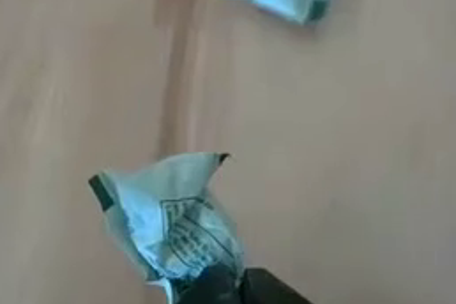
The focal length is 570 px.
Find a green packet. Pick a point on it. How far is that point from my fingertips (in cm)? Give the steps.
Where the fingertips would meet: pixel (238, 292), depth: about 11.0 cm
Green packet: pixel (170, 225), depth: about 11.0 cm
Ahead = object depth - fingertip depth = 11.0 - 11.0 = 0.0 cm
Right of the fingertips: about -1.3 cm
Down from the fingertips: about -1.3 cm
Straight-line distance = sqrt(ahead^2 + right^2 + down^2) = sqrt(0.0^2 + (-1.3)^2 + (-1.3)^2) = 1.8 cm
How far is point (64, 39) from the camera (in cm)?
15.6
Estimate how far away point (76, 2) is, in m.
0.158
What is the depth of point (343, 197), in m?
0.137
